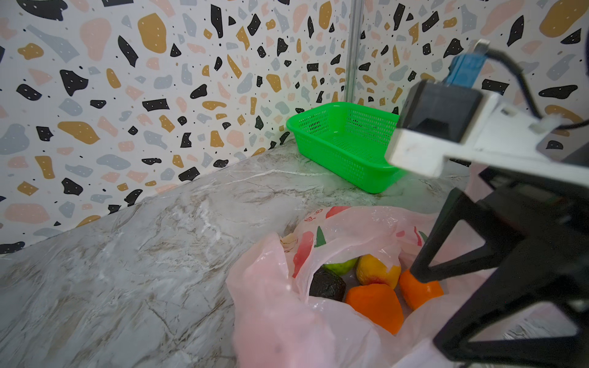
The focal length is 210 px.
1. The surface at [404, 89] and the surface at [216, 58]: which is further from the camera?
The surface at [404, 89]
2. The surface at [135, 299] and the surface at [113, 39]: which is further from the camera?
The surface at [113, 39]
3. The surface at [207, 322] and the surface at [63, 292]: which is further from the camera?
The surface at [63, 292]
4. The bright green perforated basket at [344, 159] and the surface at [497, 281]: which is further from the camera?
The bright green perforated basket at [344, 159]
